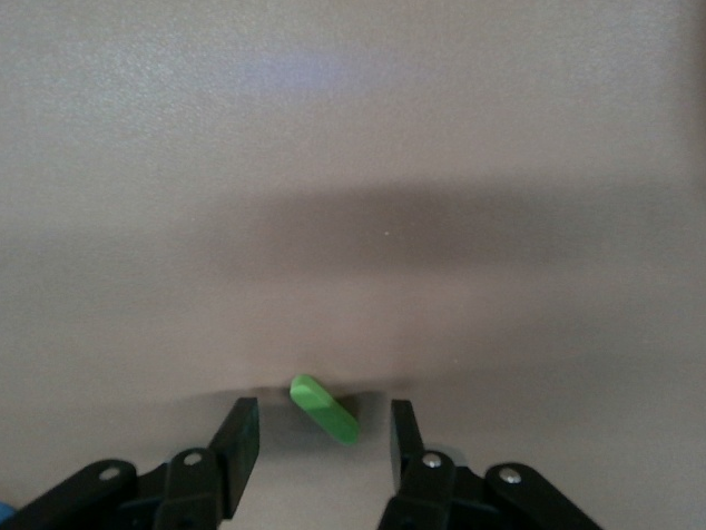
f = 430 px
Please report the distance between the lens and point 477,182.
About 0.145 metres
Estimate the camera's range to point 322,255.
About 0.151 metres
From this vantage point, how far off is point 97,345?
About 0.159 metres
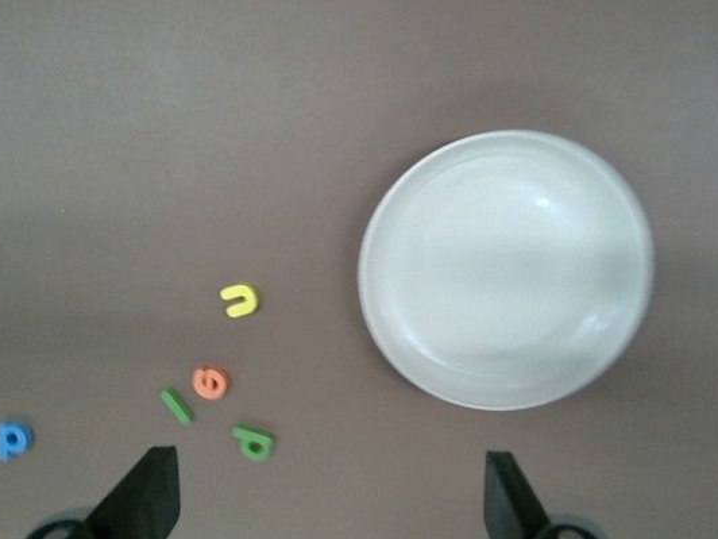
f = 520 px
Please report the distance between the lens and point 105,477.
About 0.451 metres
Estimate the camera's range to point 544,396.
About 0.377 metres
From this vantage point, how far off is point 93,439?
About 0.444 metres
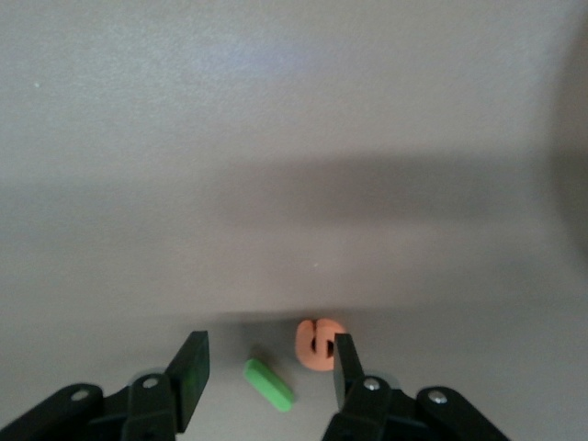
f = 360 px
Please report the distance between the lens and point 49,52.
About 0.151 metres
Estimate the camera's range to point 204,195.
About 0.164 metres
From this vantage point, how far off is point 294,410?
About 0.192 metres
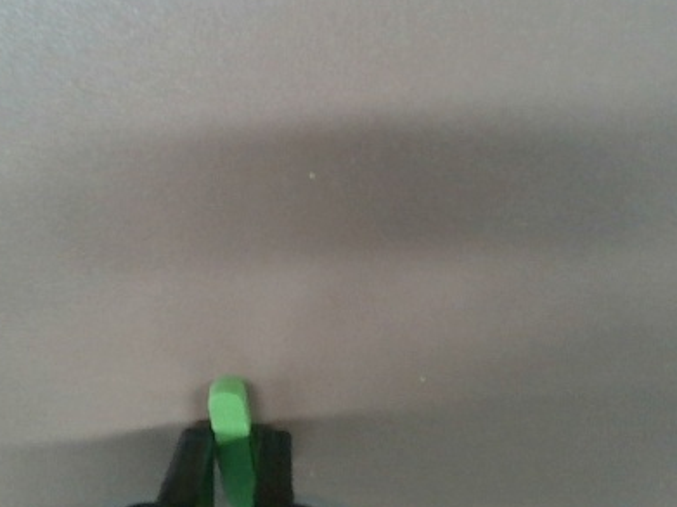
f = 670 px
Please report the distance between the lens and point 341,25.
About 0.139 metres
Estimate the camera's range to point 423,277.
About 0.156 metres
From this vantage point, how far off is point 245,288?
About 0.153 metres
